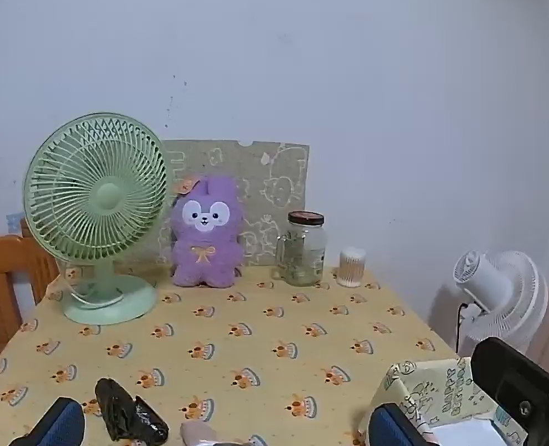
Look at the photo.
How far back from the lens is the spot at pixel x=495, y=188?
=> approximately 34.9 in
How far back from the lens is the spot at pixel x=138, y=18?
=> approximately 24.3 in
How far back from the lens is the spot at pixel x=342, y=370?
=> approximately 16.7 in
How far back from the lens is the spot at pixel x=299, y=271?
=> approximately 27.2 in
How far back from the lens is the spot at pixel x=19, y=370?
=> approximately 15.4 in
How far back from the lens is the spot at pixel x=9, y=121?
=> approximately 23.0 in
